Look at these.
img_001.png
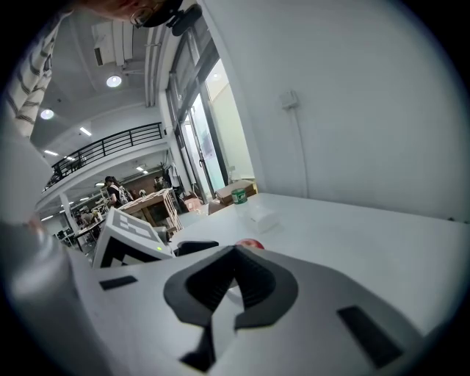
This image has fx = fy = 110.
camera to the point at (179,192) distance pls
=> Depth: 3.53 m.
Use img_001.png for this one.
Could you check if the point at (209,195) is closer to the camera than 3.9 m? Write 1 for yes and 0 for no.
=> 1
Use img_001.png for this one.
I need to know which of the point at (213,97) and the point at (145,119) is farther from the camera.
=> That's the point at (145,119).
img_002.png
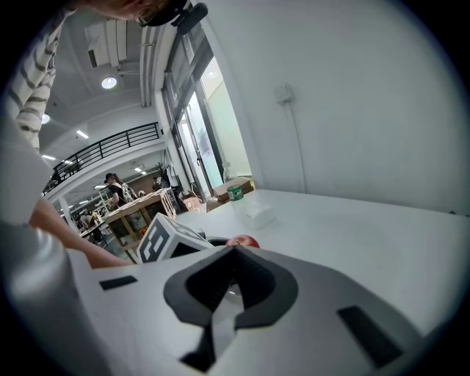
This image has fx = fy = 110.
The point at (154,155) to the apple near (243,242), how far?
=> Around 5.54 m, point to point.
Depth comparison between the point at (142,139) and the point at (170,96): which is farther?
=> The point at (142,139) is farther.
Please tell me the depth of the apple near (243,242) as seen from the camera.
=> It's 0.21 m away.
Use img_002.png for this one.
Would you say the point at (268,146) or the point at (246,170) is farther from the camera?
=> The point at (246,170) is more distant.
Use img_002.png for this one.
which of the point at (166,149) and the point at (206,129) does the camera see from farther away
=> The point at (166,149) is further.
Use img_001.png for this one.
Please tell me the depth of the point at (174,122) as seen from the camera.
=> The point at (174,122) sits about 3.08 m away.
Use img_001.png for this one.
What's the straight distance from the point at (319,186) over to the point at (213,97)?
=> Close to 1.81 m.
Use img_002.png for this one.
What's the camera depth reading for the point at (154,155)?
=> 4.13 m from the camera.
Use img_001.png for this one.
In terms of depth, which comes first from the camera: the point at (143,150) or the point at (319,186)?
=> the point at (319,186)
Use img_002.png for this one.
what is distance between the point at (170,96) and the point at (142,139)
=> Looks like 2.12 m.
